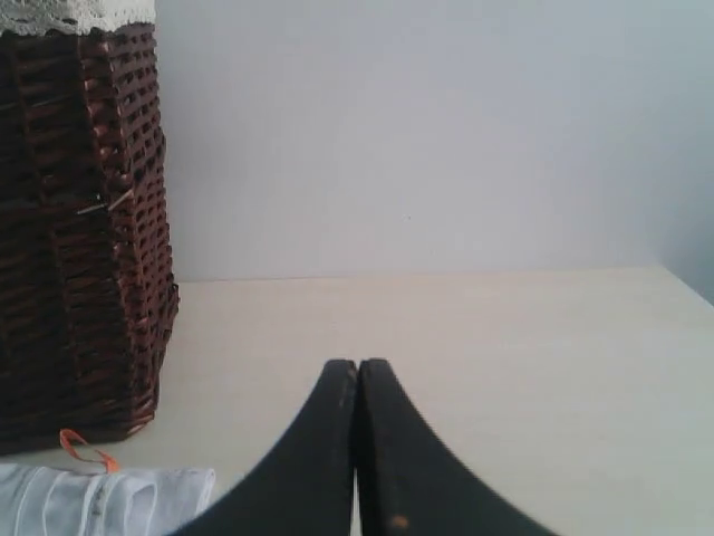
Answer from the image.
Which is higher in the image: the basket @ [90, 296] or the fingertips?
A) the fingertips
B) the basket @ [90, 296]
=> B)
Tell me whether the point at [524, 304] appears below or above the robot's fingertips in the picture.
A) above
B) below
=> A)
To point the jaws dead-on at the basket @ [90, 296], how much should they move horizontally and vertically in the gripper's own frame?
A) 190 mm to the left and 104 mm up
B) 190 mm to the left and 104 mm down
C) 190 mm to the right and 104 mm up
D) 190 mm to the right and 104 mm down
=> B)
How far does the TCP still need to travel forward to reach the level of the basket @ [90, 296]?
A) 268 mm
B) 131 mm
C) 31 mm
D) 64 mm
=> A)
